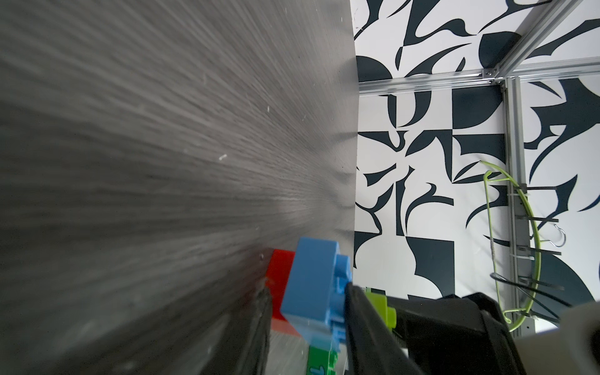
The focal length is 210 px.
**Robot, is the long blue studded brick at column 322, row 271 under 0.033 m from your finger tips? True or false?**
True.

